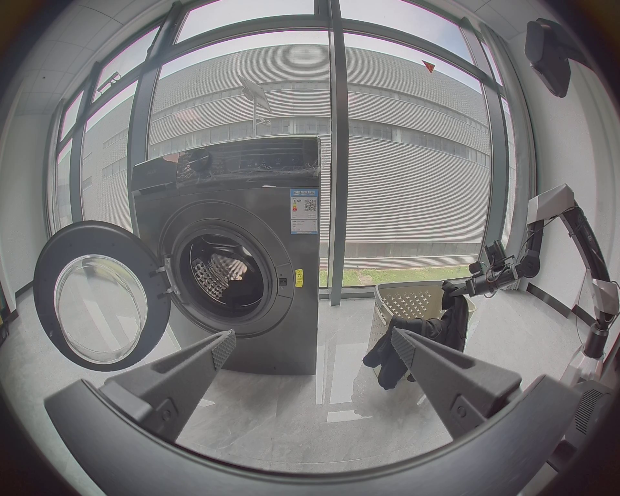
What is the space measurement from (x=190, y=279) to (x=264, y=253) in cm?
31.1

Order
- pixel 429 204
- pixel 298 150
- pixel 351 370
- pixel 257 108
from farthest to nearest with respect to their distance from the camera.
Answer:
pixel 429 204
pixel 257 108
pixel 351 370
pixel 298 150

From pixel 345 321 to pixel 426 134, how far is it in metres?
1.344

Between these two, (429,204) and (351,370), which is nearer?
(351,370)

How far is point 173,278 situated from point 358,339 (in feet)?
2.863

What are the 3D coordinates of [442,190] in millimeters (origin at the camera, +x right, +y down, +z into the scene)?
(970, -411, 981)

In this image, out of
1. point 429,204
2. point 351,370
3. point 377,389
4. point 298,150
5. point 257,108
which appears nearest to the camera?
point 298,150

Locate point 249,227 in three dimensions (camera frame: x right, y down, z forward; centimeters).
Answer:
(-15.4, -5.1, 41.2)

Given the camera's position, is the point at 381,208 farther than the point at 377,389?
Yes

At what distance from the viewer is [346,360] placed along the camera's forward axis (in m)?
0.668

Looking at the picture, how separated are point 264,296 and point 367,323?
71.1 centimetres

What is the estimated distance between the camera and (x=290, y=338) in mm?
517

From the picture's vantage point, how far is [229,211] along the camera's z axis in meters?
0.396

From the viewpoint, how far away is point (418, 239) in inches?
42.94

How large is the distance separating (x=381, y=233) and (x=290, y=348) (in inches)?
35.05

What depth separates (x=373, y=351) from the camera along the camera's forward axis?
0.478 meters

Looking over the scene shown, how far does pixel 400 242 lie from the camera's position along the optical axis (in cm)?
109.9

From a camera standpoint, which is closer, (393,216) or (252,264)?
(252,264)

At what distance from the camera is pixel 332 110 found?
795 millimetres

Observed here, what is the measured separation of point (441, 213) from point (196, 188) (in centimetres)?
144.5

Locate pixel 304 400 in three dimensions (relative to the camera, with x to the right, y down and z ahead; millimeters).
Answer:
(-16, 575, 488)

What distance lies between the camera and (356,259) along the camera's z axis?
1.128 metres

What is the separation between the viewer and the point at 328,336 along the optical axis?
82.1 cm
